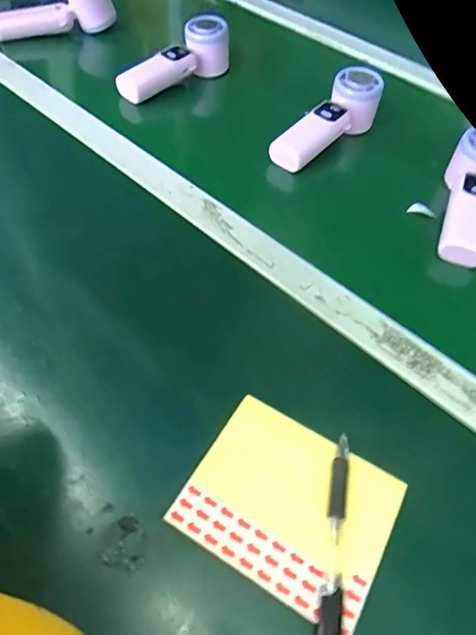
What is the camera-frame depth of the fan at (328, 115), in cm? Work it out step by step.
Edges: (378, 73), (286, 171)
True span across the view ≈ 15.4 cm
Span in pixels = √((378 − 286)² + (171 − 73)²) = 134 px
Focal length ≈ 470 px
Depth = focal length × true span ÷ span in pixels = 470 × 15.4 ÷ 134 = 54.0 cm
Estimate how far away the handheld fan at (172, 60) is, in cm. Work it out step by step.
Edges: (115, 78), (229, 38)
True span across the view ≈ 15.2 cm
Span in pixels = √((229 − 115)² + (78 − 38)²) = 121 px
Depth = focal length × true span ÷ span in pixels = 470 × 15.2 ÷ 121 = 59.0 cm
